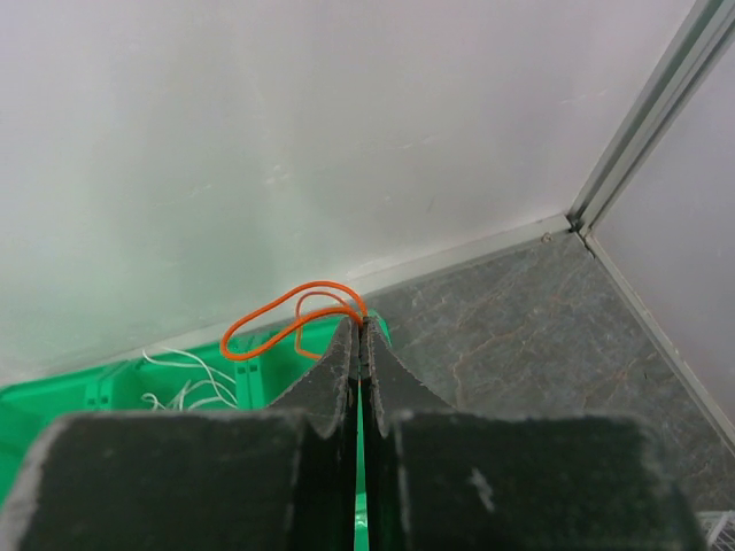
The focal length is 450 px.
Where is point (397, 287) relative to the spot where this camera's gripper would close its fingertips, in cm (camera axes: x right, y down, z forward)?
(3.9, -0.5, 35.5)

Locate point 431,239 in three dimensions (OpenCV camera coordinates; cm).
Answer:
(7.5, -4.2, 51.4)

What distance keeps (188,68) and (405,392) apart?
248 millimetres

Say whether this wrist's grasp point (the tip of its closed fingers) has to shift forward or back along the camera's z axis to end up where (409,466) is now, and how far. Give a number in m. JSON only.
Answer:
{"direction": "back", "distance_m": 0.116}

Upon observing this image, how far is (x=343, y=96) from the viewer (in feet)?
1.03

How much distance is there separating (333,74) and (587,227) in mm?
397

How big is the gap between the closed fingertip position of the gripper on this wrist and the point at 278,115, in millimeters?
210

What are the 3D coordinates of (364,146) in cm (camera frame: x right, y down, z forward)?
(-0.1, -10.4, 35.8)

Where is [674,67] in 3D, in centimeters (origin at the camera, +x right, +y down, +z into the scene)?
(27.0, -18.3, 38.8)

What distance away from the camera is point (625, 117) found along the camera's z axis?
446 mm

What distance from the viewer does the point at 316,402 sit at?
83 millimetres

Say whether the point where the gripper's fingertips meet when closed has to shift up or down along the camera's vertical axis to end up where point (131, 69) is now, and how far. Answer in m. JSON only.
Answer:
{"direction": "up", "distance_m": 0.134}

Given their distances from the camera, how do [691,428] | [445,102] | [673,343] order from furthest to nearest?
[673,343], [691,428], [445,102]

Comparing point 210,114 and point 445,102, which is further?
point 445,102

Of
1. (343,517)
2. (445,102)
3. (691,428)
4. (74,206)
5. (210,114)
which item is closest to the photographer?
(343,517)

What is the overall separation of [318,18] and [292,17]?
16 millimetres

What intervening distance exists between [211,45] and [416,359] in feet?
1.08

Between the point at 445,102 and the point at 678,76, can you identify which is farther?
the point at 678,76

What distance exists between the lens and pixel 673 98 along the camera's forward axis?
0.40 metres

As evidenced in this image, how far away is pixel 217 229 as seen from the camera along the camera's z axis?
0.38 m

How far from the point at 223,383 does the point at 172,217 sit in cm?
17.3

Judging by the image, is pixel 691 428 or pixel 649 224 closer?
pixel 691 428

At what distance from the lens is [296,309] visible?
19.42 inches

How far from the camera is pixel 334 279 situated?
0.51m

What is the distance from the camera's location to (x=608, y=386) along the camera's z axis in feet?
1.45

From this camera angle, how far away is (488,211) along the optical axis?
19.94 inches

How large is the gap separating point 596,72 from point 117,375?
484 mm
